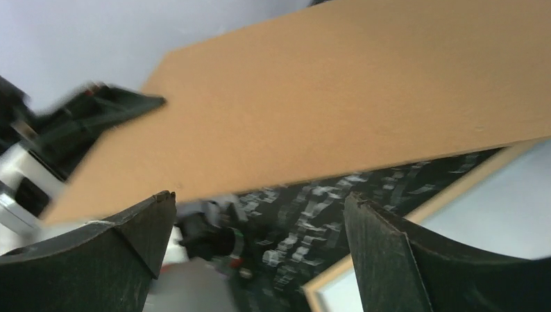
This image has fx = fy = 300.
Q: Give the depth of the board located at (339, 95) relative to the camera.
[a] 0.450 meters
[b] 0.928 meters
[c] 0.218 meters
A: [c]
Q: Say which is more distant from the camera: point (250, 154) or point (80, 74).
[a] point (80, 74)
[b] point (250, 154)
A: [a]
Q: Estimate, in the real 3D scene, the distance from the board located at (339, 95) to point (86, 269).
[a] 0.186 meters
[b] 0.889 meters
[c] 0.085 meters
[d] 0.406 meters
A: [a]
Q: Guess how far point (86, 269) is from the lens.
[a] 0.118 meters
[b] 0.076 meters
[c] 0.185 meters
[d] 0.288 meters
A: [b]
